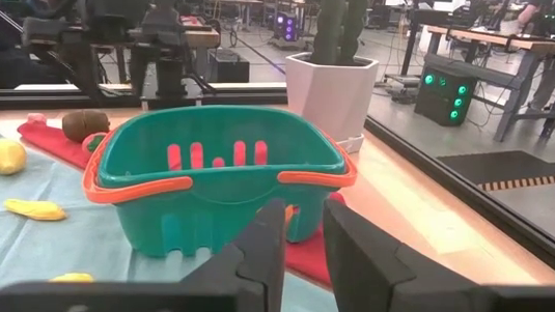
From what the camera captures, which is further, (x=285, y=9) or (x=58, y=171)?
(x=285, y=9)

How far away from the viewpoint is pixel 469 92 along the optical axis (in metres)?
2.902

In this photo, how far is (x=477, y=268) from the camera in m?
0.327

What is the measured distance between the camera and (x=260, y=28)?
451.6 cm

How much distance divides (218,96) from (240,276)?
27.79 inches

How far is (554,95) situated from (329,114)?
3.553 metres

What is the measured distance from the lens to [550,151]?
8.535 feet

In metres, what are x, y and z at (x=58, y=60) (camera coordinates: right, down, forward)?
(-0.276, -0.120, 0.414)

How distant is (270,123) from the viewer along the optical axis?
416mm

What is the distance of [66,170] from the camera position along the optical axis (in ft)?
1.448

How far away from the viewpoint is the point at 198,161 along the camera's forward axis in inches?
16.06

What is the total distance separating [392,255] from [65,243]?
1.136 ft

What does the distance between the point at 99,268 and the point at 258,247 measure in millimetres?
282

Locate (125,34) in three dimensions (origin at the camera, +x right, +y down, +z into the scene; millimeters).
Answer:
(-199, -158, 431)

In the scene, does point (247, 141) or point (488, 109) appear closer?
point (247, 141)

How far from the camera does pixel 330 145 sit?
1.127ft

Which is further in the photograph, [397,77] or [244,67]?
[397,77]
